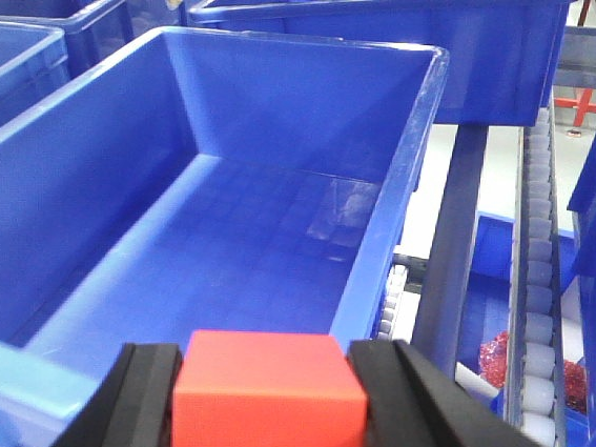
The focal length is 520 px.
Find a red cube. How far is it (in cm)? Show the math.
Pixel: (267, 426)
Opposite edges: (172, 417), (366, 417)
Size in pixels = 366 − 172 = 194 px
True size ≈ 3.4 cm
Distance from the camera = focal length × true size ÷ size in pixels = 520 × 3.4 ÷ 194 = 9.1 cm
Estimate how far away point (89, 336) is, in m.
0.487
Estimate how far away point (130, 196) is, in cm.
62.9
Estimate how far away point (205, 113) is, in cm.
67.8
